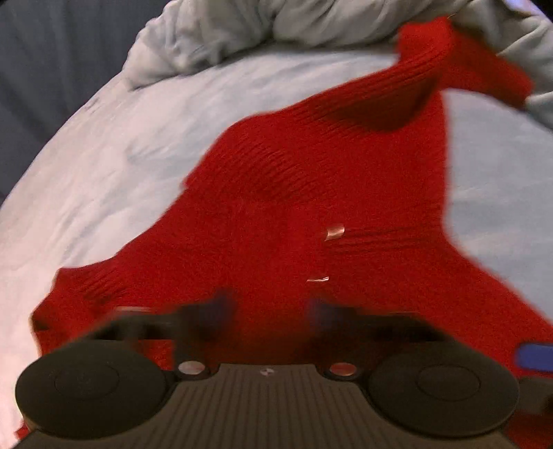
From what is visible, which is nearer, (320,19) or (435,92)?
(435,92)

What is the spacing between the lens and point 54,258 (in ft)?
1.101

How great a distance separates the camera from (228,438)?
0.038m

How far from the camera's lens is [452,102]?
205 mm

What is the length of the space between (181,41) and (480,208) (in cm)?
50.9

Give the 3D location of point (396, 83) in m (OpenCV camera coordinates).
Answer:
(0.104, -0.117, 0.166)

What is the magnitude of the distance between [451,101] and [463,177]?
0.387ft

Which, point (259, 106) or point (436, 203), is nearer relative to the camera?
point (436, 203)

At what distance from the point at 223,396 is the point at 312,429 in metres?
0.022

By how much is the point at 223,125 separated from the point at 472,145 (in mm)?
295

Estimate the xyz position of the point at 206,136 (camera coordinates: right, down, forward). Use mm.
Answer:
(-81, -123, 324)

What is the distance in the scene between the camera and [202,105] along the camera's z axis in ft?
1.269

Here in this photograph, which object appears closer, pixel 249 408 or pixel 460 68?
pixel 249 408

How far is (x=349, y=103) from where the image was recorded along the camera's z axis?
19.1 cm

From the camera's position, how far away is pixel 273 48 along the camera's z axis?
0.362m

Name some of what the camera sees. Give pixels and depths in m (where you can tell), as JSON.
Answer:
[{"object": "red ribbed knit sweater", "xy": [311, 193]}, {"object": "pale blue bedcover", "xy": [114, 166], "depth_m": 0.401}]

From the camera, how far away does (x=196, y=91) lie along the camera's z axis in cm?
41.7

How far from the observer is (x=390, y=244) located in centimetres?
16.0
